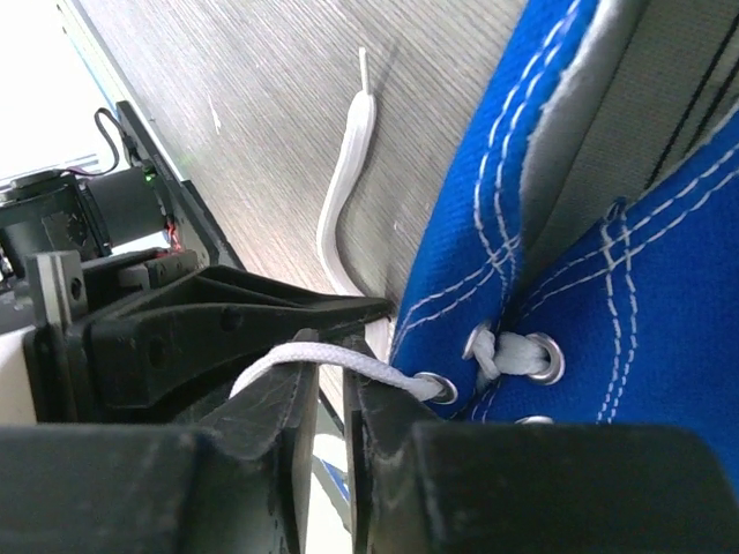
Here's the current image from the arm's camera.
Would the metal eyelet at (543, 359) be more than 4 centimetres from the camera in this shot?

yes

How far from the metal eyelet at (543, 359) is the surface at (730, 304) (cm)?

3.0

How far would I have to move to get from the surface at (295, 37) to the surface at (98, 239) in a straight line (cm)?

29.8

